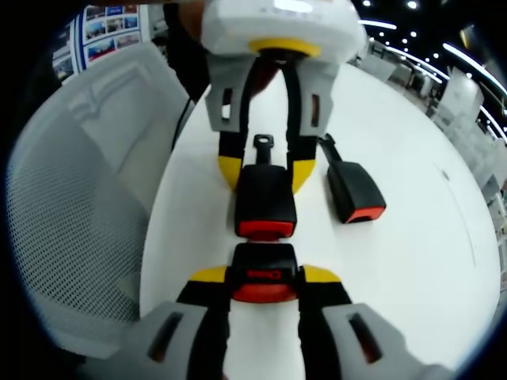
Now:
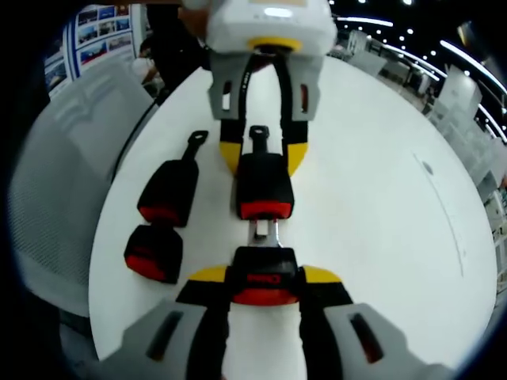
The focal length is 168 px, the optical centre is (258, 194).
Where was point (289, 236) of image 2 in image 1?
[375, 236]
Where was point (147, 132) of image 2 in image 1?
[194, 129]
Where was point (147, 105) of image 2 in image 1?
[184, 100]
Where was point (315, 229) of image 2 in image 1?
[389, 229]
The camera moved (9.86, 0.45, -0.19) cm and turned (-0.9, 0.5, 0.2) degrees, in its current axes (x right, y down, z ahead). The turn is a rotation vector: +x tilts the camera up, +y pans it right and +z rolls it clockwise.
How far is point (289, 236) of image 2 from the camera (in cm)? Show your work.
In image 1: (375, 236)
Lens distortion: too large to triangulate
Depth by eye ≈ 15.2 cm
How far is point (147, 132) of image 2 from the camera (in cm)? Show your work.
In image 1: (194, 129)
Lens distortion: too large to triangulate
Depth by eye ≈ 24.9 cm
